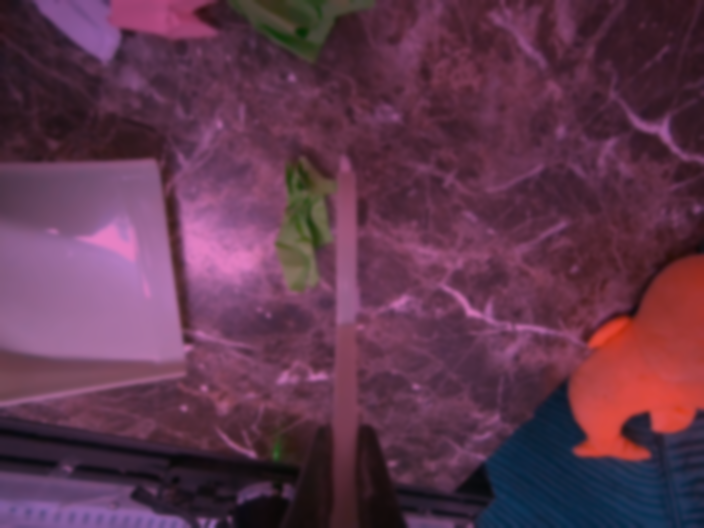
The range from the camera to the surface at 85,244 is 17 cm.
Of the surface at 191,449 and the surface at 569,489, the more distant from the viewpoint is the surface at 569,489.
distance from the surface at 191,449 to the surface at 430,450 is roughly 24 cm
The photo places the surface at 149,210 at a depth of 17 cm.
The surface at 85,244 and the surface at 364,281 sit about 17 cm from each other.
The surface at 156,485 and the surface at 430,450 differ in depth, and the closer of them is the surface at 156,485.
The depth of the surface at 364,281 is 22 cm.
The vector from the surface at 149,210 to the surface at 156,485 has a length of 25 cm.
